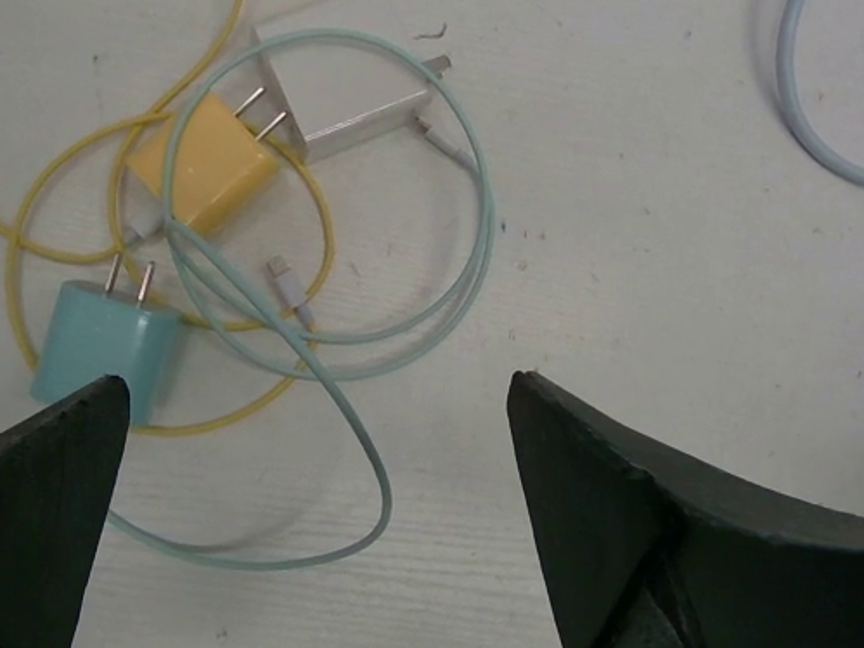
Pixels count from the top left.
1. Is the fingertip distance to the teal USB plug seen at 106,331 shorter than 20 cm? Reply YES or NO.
YES.
